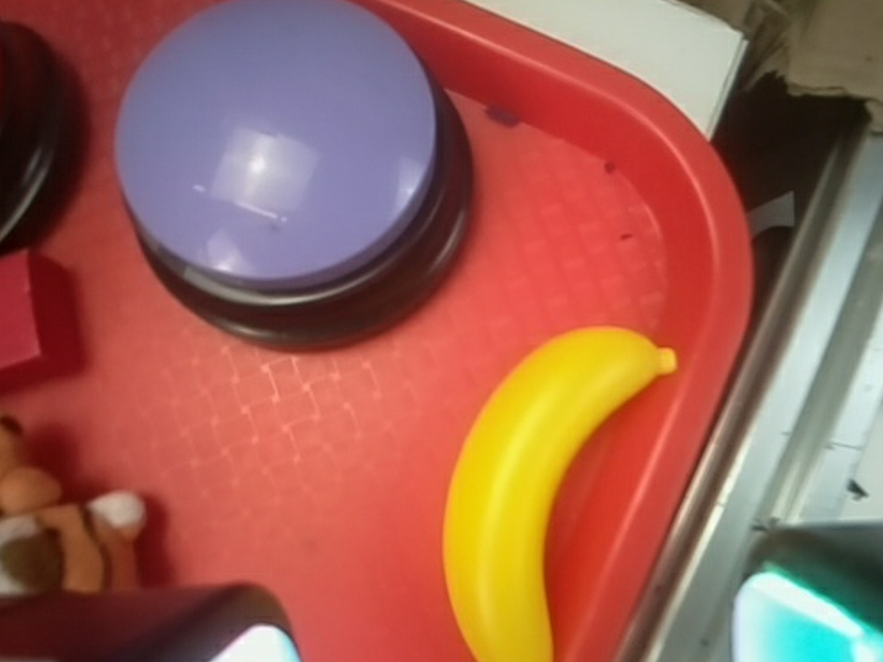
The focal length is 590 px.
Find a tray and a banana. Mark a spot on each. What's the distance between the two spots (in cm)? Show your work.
Tray: pixel (344, 456), depth: about 14.9 cm
Banana: pixel (524, 509), depth: about 13.1 cm
Offset in the image plane: about 4.7 cm
Depth offset = 14.9 - 13.1 = 1.8 cm
Total distance = sqrt(offset in the image plane^2 + depth offset^2) = sqrt(4.7^2 + 1.8^2) = 5.0 cm
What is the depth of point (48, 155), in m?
0.14
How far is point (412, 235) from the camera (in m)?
0.14
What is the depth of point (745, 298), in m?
0.15
